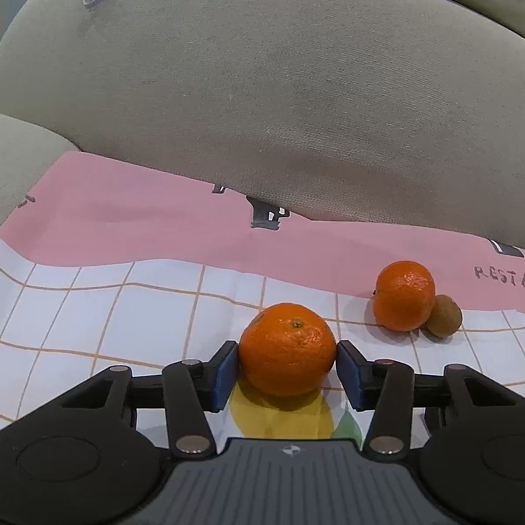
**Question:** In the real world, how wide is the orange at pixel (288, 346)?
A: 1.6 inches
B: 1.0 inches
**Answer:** A

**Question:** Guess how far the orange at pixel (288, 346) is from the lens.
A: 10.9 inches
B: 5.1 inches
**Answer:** B

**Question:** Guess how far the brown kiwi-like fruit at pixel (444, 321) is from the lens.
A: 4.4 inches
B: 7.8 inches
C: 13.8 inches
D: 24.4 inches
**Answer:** B

